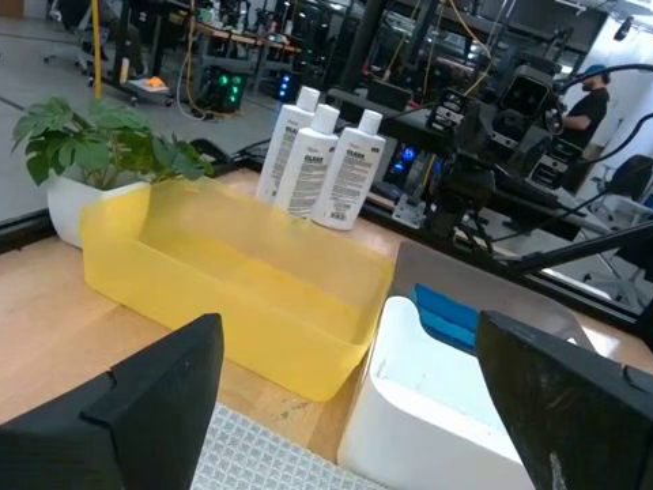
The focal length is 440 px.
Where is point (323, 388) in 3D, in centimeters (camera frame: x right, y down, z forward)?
(-0.3, 10.7, 32.7)

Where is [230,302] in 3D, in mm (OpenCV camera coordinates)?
(-70, 42, 319)

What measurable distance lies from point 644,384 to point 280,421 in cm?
27.4

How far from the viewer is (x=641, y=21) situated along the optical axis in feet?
11.69

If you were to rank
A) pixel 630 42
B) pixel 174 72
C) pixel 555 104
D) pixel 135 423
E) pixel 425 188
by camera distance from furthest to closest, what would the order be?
pixel 174 72 → pixel 630 42 → pixel 425 188 → pixel 555 104 → pixel 135 423

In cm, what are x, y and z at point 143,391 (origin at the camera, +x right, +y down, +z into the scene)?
(-2.8, 2.2, 6.6)

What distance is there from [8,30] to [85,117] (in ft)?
18.62

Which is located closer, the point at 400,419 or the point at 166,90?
the point at 400,419

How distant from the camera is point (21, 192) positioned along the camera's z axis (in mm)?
2026

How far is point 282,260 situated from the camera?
0.48 meters

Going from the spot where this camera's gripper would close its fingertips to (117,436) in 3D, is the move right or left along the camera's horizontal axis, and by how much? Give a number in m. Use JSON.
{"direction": "left", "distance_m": 0.033}

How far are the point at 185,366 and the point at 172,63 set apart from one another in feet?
15.30

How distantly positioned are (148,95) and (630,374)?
4.52 m

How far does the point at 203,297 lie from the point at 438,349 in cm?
19.5

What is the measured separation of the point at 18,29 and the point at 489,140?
229.37 inches

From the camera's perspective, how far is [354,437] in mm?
268

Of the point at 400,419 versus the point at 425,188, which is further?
the point at 425,188

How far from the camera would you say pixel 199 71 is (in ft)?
13.44

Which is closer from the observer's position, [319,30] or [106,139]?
[106,139]

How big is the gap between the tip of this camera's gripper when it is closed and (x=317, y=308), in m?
0.35

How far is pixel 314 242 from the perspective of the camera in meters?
0.47

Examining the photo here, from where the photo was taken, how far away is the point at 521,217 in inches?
45.34

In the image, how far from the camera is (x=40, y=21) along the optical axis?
4.70m

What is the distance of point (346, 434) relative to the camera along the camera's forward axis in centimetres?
28.0

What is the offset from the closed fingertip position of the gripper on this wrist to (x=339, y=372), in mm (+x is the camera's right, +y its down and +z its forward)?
(4, 71, 204)

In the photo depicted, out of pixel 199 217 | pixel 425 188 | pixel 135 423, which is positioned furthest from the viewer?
pixel 425 188

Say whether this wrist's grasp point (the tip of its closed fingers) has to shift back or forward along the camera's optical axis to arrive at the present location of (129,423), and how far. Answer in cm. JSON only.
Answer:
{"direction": "back", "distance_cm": 4.8}
